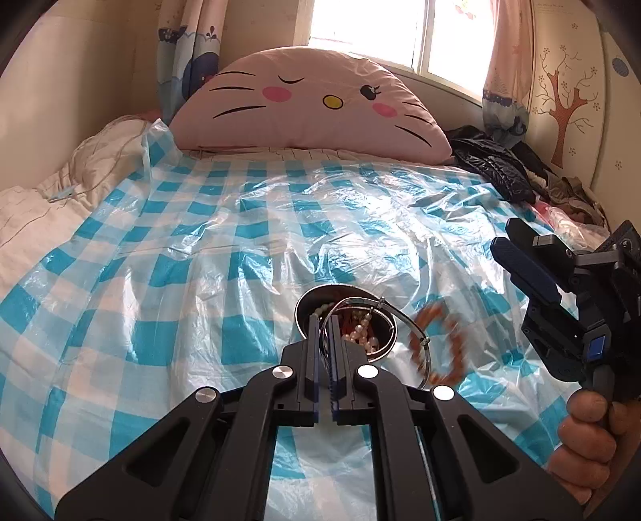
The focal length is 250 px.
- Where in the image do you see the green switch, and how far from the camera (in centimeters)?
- The camera can't see the green switch from here.
- Give an estimate of the distance between the blue-and-white checked plastic sheet near (200, 241) and the spot at (402, 366).
- distance from the blue-and-white checked plastic sheet near (200, 241) to the spot at (402, 366) is roughly 32.4 centimeters
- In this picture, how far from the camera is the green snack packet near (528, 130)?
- I can't see the green snack packet here.
- what is distance of the round grey metal tin near (321, 291) to the camera
- The image puts the round grey metal tin near (321, 291) at a depth of 25.2 centimeters.
